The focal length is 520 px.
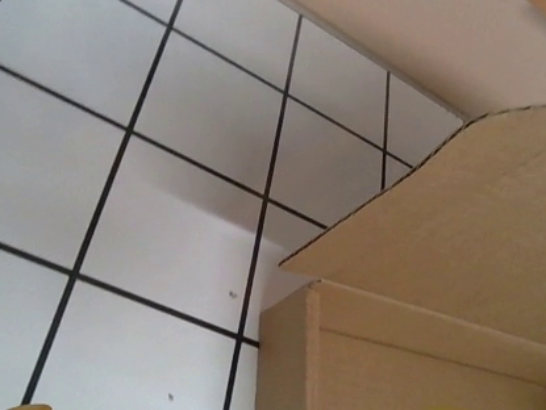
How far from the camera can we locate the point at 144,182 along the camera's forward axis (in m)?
0.305

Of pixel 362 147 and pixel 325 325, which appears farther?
pixel 362 147

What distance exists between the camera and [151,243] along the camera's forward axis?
290 millimetres

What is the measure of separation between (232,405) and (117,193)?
0.441 ft

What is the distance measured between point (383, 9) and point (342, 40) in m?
0.049

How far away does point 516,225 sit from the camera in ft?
0.713

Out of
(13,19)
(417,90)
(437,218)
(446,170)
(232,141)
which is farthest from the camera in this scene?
(417,90)

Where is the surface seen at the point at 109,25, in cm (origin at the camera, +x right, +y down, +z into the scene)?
(-10.8, -11.8, 34.3)

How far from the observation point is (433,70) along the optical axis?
0.537 meters

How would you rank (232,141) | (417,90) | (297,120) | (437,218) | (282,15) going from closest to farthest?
(437,218) → (232,141) → (297,120) → (282,15) → (417,90)

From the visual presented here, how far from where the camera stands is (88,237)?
271mm

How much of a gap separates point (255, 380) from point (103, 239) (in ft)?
0.381

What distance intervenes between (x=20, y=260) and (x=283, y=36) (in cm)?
28.7

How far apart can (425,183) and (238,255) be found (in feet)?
0.502

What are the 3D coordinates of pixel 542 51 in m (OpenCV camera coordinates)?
(0.248, -0.141, 0.512)

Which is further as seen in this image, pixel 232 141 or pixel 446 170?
pixel 232 141

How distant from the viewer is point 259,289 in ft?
1.041

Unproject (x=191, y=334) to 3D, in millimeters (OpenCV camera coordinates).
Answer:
(-45, 71, 279)

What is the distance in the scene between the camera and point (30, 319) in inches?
9.31

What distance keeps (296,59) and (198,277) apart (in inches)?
8.67

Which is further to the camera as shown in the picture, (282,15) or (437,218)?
(282,15)

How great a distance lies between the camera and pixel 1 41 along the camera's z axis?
0.294 metres

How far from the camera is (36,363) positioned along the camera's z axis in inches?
9.04
